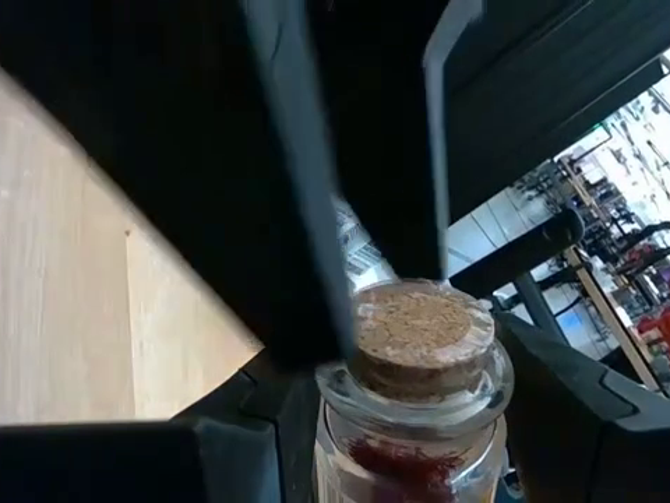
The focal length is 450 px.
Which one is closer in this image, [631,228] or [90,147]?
[90,147]

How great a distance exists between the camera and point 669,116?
11.352ft

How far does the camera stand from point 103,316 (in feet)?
0.893

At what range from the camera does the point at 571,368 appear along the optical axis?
0.072 meters

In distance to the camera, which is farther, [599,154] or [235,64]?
[599,154]

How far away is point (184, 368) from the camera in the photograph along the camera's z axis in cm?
29.3

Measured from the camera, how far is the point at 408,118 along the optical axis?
10.9 cm

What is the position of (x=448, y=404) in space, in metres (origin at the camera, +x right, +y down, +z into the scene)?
(0.020, 0.027, 0.077)

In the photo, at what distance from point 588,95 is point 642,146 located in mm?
2500

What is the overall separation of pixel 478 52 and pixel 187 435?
150.1 cm

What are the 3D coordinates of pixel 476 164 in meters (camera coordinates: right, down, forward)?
(0.572, -0.351, 1.792)

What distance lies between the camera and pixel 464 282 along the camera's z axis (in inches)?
68.22

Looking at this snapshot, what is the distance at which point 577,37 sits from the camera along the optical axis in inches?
54.22

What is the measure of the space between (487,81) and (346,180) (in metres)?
1.507

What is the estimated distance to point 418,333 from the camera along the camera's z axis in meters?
0.083

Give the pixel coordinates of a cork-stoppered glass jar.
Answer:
[418, 377]

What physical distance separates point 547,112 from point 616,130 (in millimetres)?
2661

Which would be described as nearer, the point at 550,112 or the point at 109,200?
the point at 109,200
